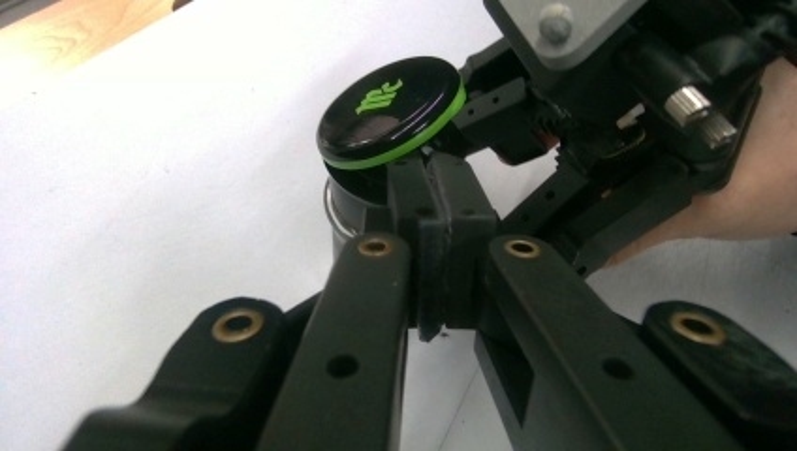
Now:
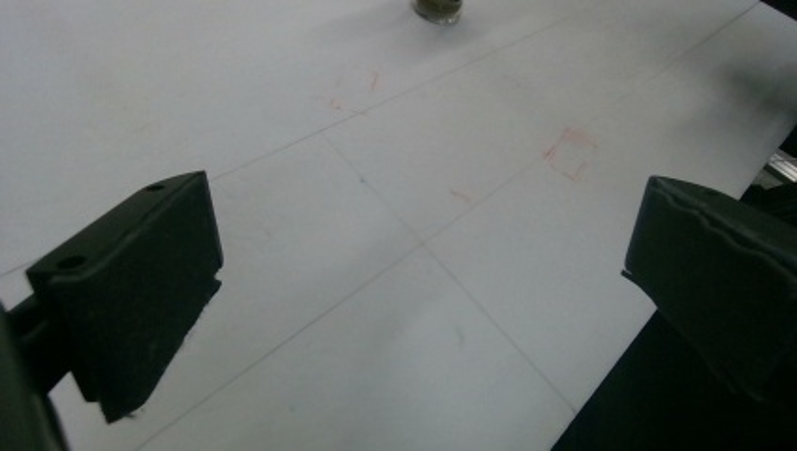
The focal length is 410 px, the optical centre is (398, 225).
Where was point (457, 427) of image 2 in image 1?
out of view
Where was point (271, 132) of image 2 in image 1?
out of view
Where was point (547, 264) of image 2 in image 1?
out of view
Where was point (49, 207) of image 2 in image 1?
out of view
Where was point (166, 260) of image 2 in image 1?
on the gripper
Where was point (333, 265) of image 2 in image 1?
out of view
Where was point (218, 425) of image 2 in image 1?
out of view
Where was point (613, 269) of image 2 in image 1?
out of view
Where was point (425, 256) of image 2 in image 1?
out of view
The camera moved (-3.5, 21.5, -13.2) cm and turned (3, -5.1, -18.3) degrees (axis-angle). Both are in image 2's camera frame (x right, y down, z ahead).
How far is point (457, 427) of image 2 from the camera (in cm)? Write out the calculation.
In image 1: out of view, so can't triangulate
Depth by eye ≈ 17.3 cm
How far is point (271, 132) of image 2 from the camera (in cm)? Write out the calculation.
In image 1: out of view, so can't triangulate
Depth by eye ≈ 23.5 cm
